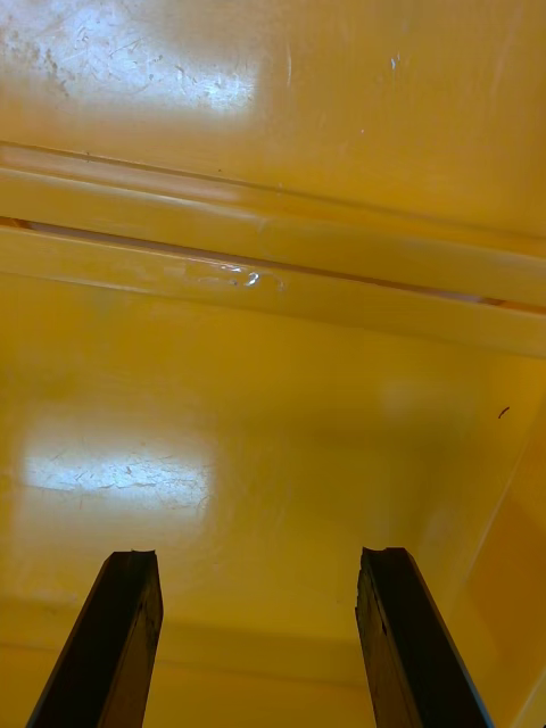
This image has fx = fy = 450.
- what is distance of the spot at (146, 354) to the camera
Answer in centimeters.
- The distance from the camera to the spot at (146, 354) is 21.9 centimeters.
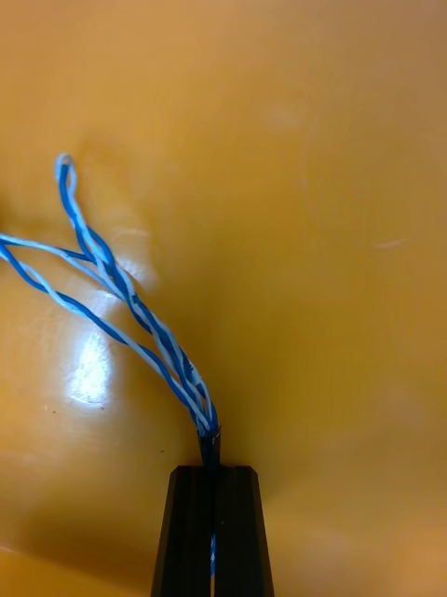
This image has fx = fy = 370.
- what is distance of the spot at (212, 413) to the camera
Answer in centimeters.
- The distance from the camera to the spot at (212, 413) is 9.7 centimeters.
